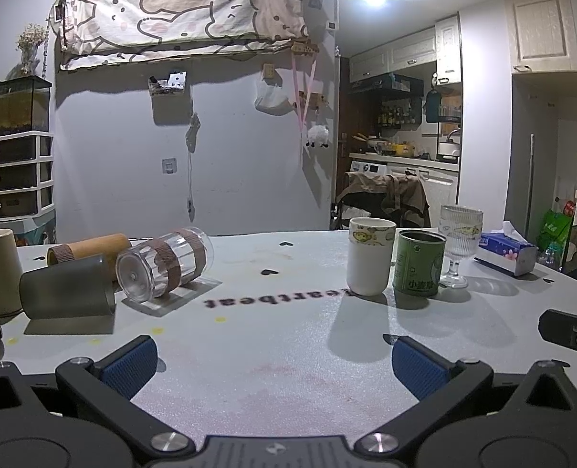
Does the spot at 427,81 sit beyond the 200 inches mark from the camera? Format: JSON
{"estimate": false}

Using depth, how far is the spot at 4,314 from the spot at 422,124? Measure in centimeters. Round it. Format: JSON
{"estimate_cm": 336}

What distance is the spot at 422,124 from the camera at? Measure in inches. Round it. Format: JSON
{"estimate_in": 121}

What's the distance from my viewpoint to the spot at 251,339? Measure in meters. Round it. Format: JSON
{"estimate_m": 0.37}

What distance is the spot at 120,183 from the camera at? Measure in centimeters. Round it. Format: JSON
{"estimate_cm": 124}

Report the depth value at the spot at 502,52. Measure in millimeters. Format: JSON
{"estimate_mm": 1564}

